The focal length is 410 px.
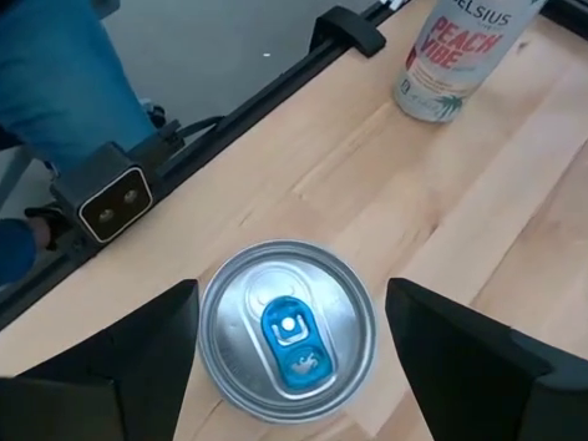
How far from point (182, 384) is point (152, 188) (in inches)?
7.50

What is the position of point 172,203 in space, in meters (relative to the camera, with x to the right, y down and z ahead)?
(-0.083, -0.011, 0.269)

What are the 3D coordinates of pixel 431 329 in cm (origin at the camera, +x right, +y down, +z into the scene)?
(2.9, 2.3, 8.7)

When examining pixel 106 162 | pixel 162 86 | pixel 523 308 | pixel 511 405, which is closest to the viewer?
pixel 511 405

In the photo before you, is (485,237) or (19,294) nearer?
(19,294)

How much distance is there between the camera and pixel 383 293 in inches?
10.46

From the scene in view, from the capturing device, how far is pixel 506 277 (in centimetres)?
28.4

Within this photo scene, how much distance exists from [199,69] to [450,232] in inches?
49.25

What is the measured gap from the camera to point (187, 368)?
3.58 inches

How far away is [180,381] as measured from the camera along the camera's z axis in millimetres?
86

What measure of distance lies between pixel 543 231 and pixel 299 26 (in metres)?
1.408

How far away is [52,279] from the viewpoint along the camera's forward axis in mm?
234

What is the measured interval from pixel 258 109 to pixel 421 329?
0.254m

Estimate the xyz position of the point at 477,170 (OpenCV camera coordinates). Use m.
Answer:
(0.139, -0.038, 0.319)

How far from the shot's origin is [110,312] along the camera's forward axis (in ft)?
0.765

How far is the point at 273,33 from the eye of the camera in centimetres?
147.0

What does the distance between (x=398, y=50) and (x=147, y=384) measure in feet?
1.189

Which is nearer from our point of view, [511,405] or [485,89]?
[511,405]

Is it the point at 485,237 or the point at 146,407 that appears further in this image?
the point at 485,237

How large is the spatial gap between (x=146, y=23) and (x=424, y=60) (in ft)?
4.606

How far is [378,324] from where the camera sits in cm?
25.9

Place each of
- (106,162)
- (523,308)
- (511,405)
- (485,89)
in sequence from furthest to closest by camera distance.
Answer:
(485,89) > (523,308) > (106,162) > (511,405)

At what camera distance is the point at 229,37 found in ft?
4.695
